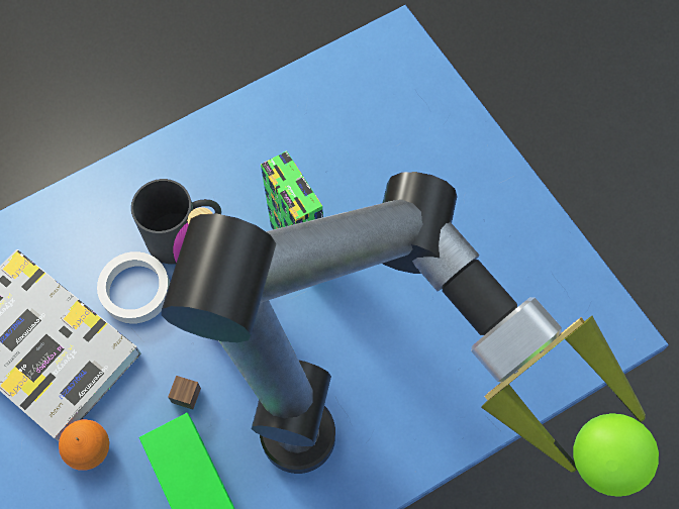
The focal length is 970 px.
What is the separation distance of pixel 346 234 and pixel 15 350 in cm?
63.1

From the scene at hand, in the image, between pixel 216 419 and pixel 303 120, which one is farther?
pixel 303 120

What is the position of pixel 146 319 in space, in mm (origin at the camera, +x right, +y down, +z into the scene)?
(-272, 92, 1354)

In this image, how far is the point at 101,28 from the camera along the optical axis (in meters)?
2.500

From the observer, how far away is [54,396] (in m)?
1.283

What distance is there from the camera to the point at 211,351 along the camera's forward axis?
134.1 cm

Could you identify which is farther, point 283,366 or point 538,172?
point 538,172

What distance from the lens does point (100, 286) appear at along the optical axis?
1.355 meters

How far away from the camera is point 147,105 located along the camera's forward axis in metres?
2.408

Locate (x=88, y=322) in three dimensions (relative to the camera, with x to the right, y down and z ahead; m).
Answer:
(-0.346, 0.094, 1.324)

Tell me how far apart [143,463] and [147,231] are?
0.309 m

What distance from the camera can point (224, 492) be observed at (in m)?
1.205

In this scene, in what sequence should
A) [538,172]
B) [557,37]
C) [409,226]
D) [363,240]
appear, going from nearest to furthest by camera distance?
[363,240] < [409,226] < [538,172] < [557,37]

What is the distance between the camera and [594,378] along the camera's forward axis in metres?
1.325

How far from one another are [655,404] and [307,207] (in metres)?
1.204

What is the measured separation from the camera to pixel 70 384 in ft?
4.230

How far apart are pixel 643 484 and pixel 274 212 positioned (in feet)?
1.995
